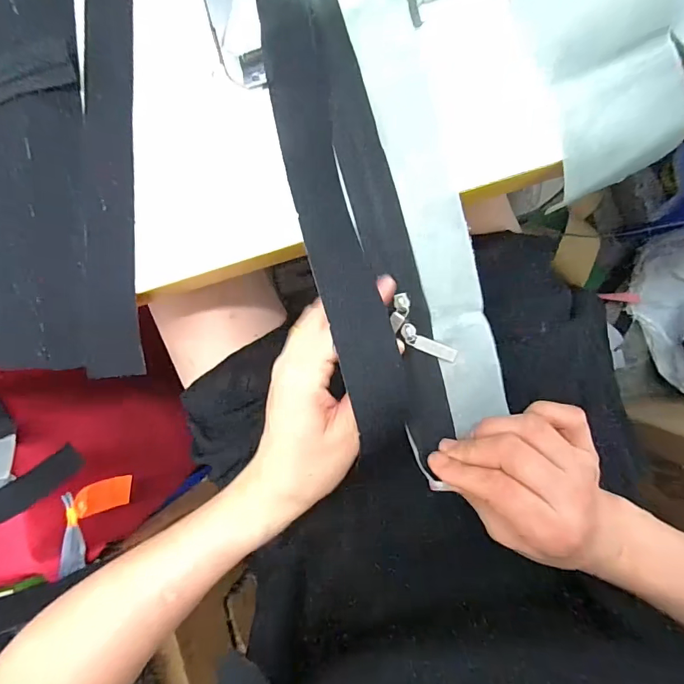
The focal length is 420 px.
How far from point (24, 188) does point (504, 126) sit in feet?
1.14

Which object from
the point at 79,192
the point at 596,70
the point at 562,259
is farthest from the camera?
the point at 562,259

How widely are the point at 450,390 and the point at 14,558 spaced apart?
520 mm

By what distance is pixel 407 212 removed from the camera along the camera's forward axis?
27.9cm

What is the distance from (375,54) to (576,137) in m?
0.14

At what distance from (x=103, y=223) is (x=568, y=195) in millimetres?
327

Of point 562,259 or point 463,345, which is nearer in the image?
point 463,345

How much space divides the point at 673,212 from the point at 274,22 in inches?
30.36

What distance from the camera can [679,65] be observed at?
242mm

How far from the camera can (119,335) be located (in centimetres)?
31.2

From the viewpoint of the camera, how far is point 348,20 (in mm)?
274

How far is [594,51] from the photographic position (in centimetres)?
24.7

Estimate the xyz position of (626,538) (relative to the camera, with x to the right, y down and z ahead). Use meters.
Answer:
(0.191, 0.130, 0.293)

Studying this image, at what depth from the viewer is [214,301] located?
39.3 cm

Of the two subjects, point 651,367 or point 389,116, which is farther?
point 651,367

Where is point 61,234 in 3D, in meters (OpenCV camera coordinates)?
(-0.206, -0.079, 0.305)

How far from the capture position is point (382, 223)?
282 mm

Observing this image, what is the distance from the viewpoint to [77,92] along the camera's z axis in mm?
310

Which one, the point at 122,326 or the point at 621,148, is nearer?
the point at 621,148

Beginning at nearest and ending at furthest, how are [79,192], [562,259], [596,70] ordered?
[596,70] → [79,192] → [562,259]

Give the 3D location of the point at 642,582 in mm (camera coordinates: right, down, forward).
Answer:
(192, 153, 281)

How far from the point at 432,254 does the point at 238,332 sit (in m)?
0.21

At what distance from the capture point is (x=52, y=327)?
30.9cm
